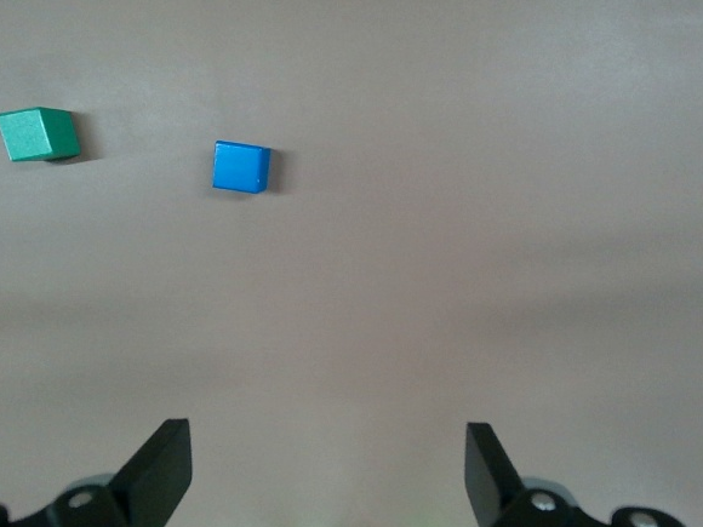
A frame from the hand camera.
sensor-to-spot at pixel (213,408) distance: 62 cm.
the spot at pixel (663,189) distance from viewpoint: 53 cm.
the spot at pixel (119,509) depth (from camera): 11 cm.
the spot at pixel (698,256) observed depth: 54 cm.
